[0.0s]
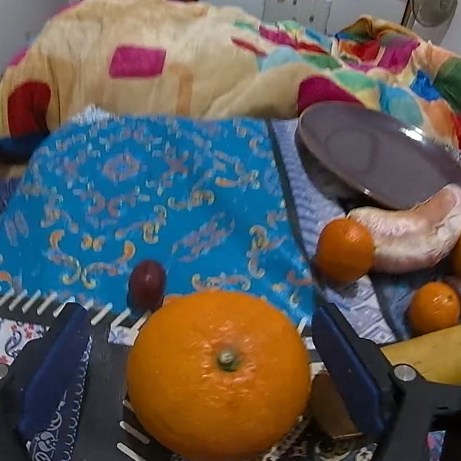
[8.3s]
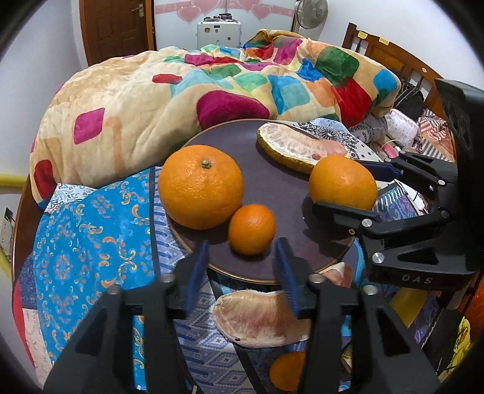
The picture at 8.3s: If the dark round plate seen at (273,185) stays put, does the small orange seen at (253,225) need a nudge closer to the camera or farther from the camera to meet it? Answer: Farther
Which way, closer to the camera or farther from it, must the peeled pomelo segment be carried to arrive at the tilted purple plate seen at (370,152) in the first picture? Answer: Farther
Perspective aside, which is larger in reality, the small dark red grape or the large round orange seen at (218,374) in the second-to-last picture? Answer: The large round orange
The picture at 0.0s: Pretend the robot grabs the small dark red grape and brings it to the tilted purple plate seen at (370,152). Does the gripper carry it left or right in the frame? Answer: Right
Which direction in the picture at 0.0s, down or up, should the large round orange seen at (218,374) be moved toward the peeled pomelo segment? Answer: Up
